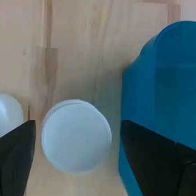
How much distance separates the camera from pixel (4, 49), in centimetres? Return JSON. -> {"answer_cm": 15}
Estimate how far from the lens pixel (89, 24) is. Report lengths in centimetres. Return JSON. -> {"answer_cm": 17}
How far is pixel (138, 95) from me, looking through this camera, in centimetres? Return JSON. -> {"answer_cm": 12}
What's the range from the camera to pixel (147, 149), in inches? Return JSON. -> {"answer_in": 3}
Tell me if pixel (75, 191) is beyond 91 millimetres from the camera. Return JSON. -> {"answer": true}
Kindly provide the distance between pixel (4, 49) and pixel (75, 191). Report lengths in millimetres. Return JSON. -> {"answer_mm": 141}
